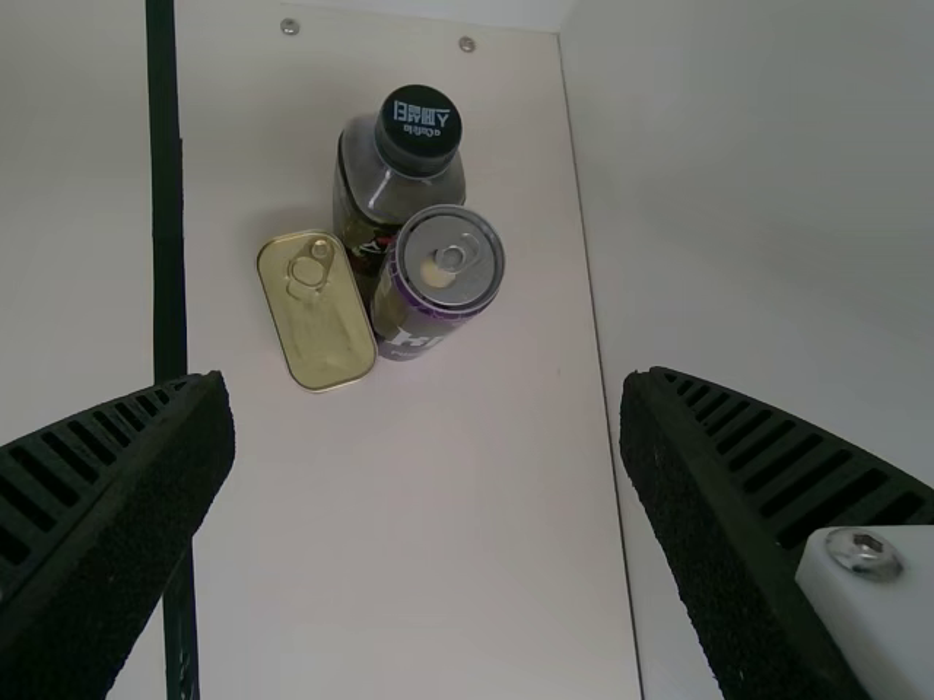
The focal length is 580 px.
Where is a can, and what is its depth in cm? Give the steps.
Location: (445, 258)
Edge pixels: (396, 237), (461, 324)
Size in pixels = sqrt((461 - 396)**2 + (324 - 237)**2) = 109 px
True size ~ 5.1 cm
Depth = focal length * true size / size in pixels = 580 * 5.1 / 109 = 27.1 cm
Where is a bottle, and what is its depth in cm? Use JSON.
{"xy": [400, 168], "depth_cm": 27.8}
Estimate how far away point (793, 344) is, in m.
0.29
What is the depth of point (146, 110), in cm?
39.3
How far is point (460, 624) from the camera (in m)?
0.39
